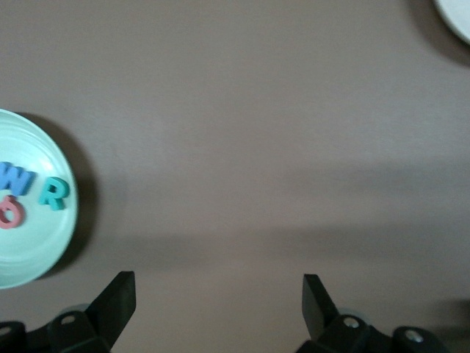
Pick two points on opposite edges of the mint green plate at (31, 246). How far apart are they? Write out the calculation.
True size ≈ 16.2 cm
Edges: (38, 127), (38, 276)
Apparent size = 276 - 127 = 149 px
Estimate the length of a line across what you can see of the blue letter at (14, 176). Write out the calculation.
True size ≈ 2.6 cm
Edges: (10, 188), (18, 167)
Apparent size = √((18 - 10)² + (188 - 167)²) = 22 px
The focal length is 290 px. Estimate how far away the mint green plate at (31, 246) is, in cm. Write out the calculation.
Depth = focal length · true size / apparent size = 290 · 16.2 / 149 = 31.5 cm
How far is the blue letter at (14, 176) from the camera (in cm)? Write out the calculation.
Depth = focal length · true size / apparent size = 290 · 2.6 / 22 = 34.3 cm
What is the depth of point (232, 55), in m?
0.31
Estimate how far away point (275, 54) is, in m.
0.31
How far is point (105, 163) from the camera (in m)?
0.32
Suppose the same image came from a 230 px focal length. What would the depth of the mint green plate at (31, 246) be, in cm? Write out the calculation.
Depth = focal length · true size / apparent size = 230 · 16.2 / 149 = 25.0 cm
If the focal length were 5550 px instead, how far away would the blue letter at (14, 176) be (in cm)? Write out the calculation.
Depth = focal length · true size / apparent size = 5550 · 2.6 / 22 = 655.9 cm
